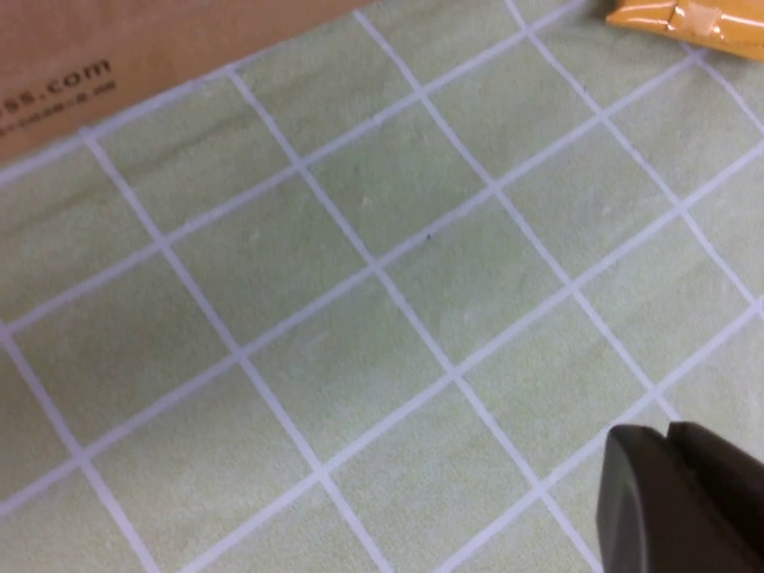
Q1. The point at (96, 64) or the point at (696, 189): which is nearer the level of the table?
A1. The point at (696, 189).

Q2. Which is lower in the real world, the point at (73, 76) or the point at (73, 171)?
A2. The point at (73, 171).

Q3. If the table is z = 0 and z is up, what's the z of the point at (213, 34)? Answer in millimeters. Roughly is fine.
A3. 24 mm.

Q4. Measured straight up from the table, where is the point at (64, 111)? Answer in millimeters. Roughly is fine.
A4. 15 mm.

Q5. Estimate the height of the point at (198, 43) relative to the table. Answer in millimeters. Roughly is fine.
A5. 21 mm.

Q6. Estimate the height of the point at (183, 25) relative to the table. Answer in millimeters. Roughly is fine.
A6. 34 mm.

